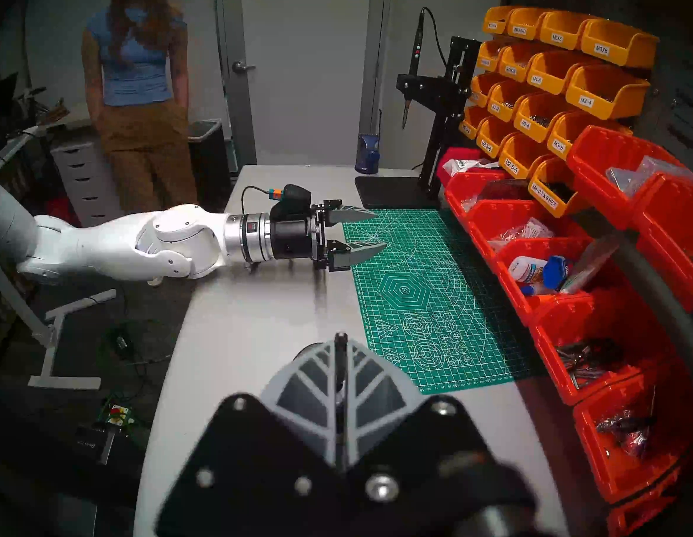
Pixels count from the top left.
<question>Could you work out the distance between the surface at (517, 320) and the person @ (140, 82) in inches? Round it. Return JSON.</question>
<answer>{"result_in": 61}</answer>
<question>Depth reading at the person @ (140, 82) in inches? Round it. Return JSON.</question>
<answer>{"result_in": 40}</answer>
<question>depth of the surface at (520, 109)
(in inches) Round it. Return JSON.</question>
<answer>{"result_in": 18}</answer>
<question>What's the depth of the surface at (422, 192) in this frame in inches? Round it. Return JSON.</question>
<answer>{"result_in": 29}</answer>
